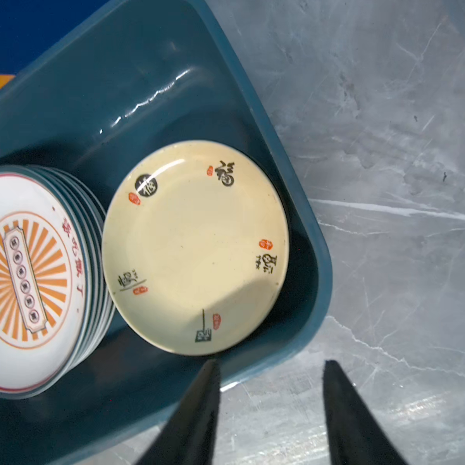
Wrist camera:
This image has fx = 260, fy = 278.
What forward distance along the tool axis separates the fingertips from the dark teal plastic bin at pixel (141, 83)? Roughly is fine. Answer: 0.20 meters
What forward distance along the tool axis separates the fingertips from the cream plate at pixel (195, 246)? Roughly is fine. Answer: 0.13 meters
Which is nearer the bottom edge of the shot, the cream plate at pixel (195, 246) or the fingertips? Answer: the fingertips
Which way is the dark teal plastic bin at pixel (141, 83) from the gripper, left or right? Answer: left
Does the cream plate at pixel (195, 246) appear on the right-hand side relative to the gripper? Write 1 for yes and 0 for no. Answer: 0
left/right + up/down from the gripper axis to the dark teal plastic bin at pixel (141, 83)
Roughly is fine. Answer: 0.11 meters to the left, then 0.09 meters up
